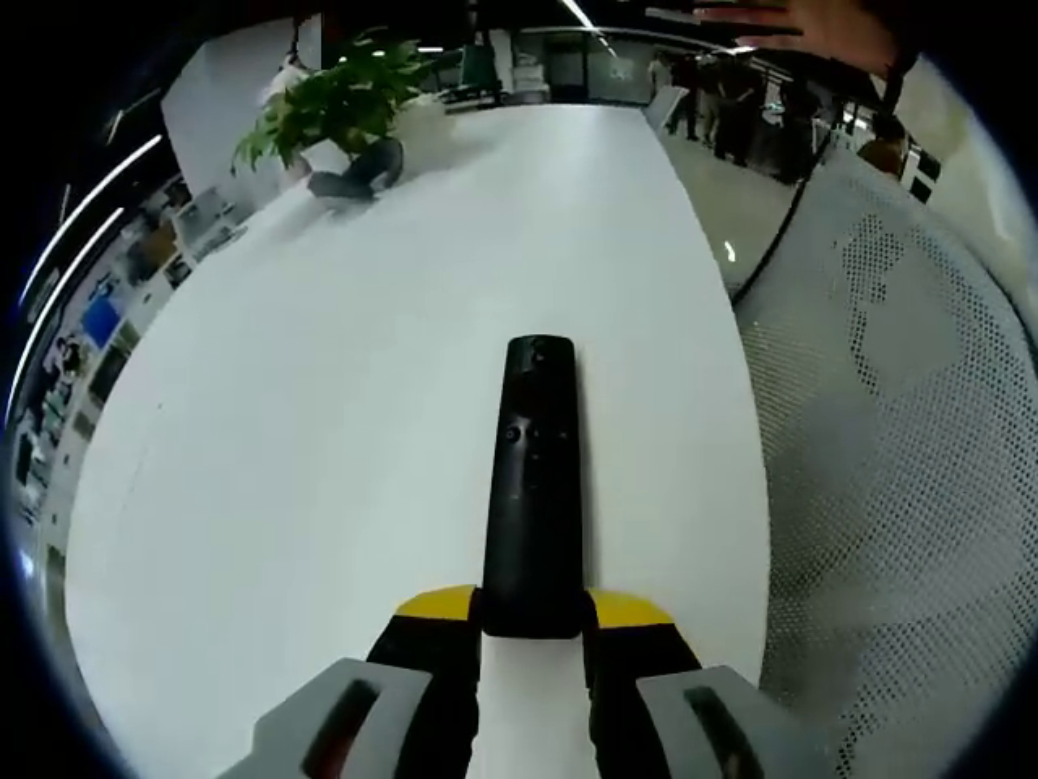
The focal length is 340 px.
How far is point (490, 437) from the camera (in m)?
0.174
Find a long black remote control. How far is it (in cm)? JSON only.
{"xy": [531, 599], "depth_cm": 10.8}
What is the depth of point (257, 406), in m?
0.202
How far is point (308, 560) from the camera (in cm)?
14.3
